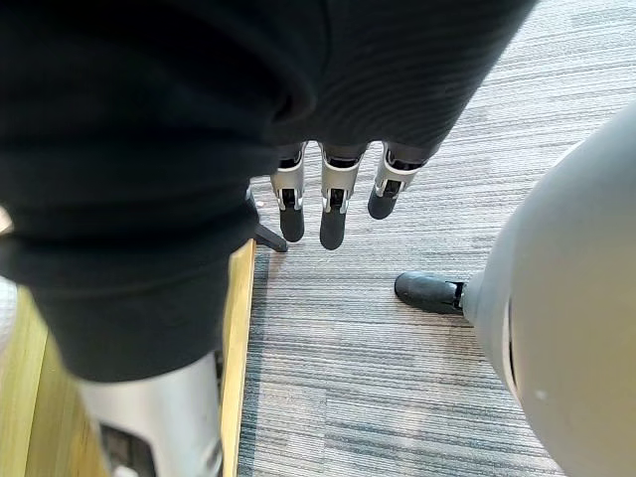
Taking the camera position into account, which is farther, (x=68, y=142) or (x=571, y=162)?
(x=571, y=162)

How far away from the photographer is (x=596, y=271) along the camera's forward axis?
4.51 inches

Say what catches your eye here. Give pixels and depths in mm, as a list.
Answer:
- floor (397, 397): 500 mm

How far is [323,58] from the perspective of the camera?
6.5cm

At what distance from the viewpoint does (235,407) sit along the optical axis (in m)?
0.485

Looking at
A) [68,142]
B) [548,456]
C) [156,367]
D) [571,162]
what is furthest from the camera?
[548,456]

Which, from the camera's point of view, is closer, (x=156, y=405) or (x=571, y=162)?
(x=156, y=405)

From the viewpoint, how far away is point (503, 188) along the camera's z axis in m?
0.507

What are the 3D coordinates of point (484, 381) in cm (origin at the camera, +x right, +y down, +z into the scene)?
(27.5, 20.5, 46.9)

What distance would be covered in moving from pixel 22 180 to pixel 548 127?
0.670 m

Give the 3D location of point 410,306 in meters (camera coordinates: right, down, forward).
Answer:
(0.178, 0.098, 0.522)

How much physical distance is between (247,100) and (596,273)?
141 mm

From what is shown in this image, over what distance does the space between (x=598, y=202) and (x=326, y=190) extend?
0.119 metres

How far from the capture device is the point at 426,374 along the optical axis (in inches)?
19.47

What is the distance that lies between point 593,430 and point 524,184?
0.485m

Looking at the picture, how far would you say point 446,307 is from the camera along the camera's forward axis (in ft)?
1.600

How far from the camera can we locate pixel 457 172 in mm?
537

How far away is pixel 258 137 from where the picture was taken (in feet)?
0.232
